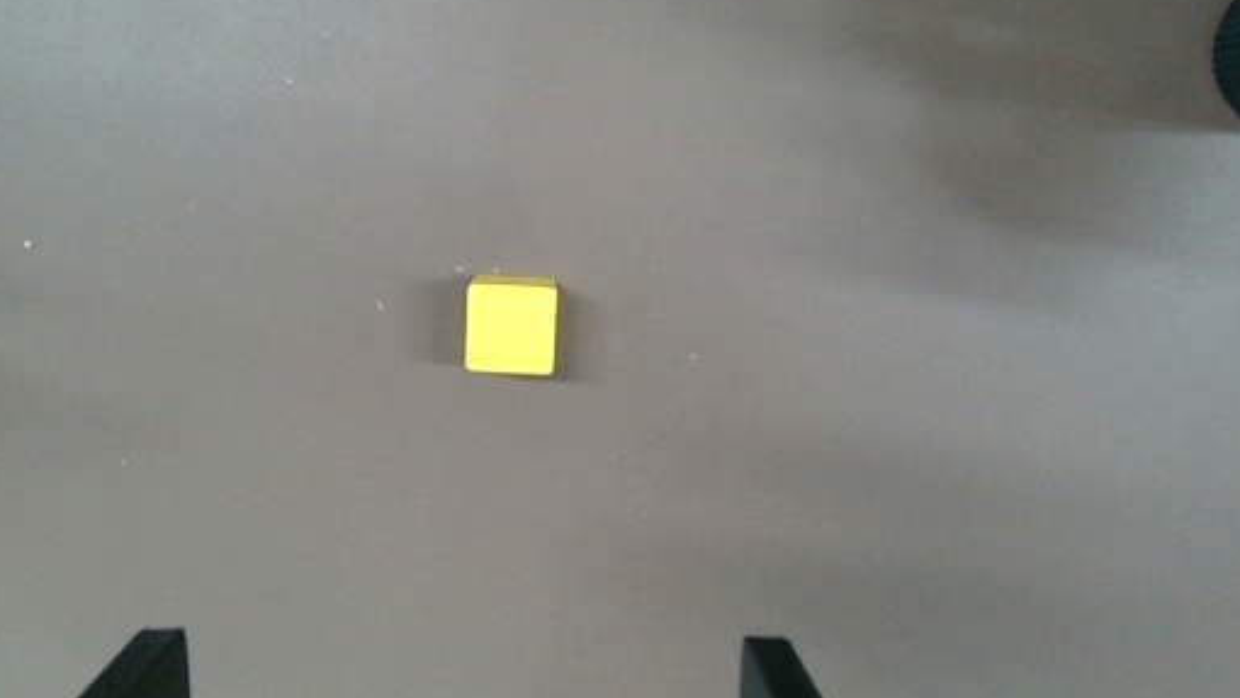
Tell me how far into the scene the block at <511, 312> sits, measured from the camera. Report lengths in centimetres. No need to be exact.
53 cm
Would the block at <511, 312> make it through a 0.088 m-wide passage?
Yes
